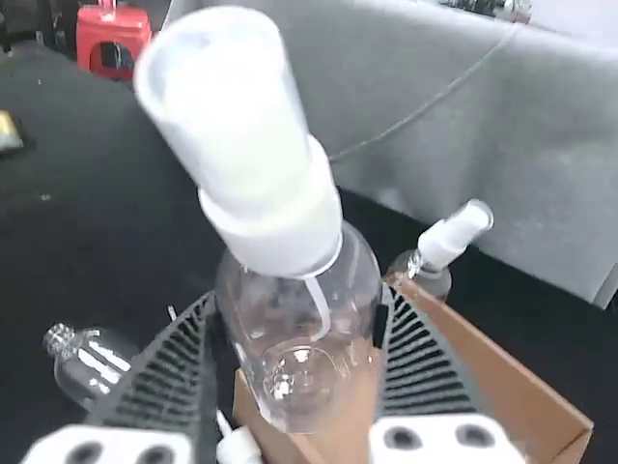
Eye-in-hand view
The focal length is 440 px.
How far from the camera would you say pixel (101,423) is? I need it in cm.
It's about 8.0 cm away.
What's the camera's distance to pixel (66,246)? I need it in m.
I'd estimate 0.352 m.
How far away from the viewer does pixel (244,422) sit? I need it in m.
That's 0.255 m.
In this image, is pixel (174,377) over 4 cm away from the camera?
Yep
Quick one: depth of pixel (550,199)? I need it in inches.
Its depth is about 16.5 in.
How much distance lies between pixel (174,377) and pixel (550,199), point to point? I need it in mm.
About 421 mm, straight-line.
